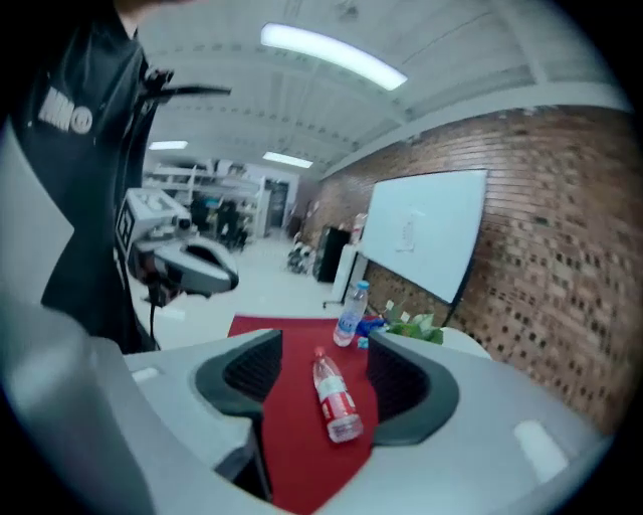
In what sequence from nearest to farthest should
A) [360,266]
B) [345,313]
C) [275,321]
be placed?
[345,313] → [275,321] → [360,266]

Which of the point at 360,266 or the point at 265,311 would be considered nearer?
the point at 265,311

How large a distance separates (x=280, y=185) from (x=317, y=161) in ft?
5.36

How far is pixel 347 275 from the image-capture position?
6.763ft

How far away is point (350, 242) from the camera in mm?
2652

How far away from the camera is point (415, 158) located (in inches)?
55.99

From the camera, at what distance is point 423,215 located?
1046 millimetres

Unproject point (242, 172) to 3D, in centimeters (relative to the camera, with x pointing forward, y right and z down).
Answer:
(367.6, -225.6, -235.3)

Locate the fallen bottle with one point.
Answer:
[337,397]

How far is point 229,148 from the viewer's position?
11.766 feet

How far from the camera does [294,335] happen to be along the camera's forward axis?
1.502 feet

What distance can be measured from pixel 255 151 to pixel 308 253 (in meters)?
3.48

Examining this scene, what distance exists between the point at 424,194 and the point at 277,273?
101.32 inches

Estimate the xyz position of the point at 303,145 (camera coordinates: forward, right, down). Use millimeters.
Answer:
(3242, -463, -2724)

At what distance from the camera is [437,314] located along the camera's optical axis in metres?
1.10

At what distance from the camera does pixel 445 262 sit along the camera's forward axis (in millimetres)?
854

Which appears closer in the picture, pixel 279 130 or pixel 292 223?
pixel 279 130

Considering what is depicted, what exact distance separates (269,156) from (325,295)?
350.5cm
